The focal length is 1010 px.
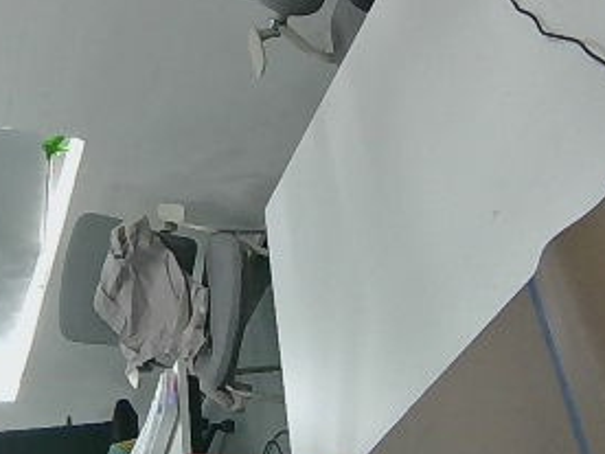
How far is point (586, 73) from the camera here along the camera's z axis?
0.98 metres

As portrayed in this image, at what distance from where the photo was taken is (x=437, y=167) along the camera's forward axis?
1.24m

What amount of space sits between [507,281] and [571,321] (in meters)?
0.28

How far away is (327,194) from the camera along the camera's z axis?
1.57 metres

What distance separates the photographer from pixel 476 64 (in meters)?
1.18

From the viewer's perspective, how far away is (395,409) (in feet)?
4.16

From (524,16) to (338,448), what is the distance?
643 mm

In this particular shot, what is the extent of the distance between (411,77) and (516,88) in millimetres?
267

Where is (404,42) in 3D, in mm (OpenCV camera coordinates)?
(137, -249, 1371)

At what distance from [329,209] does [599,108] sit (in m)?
0.65

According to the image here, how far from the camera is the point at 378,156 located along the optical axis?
4.630 feet

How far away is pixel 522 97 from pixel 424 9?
30.3 centimetres

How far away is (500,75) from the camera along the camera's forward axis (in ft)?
3.70

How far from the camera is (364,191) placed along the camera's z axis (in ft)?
4.71

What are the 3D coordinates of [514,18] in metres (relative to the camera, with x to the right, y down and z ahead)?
(0.231, -0.229, 1.116)

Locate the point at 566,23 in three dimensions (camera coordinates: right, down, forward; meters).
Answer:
(0.263, -0.204, 1.021)

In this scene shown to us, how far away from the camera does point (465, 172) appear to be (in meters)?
1.18
